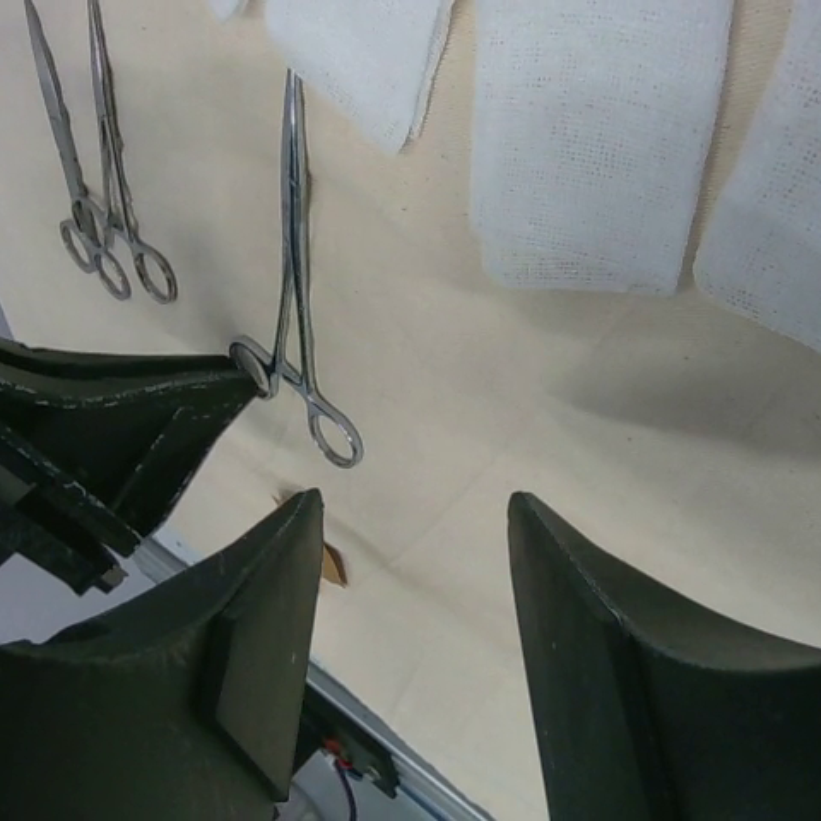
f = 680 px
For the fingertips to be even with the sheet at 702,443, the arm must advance 1.1 cm.
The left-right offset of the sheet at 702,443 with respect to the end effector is 6.5 cm to the right.
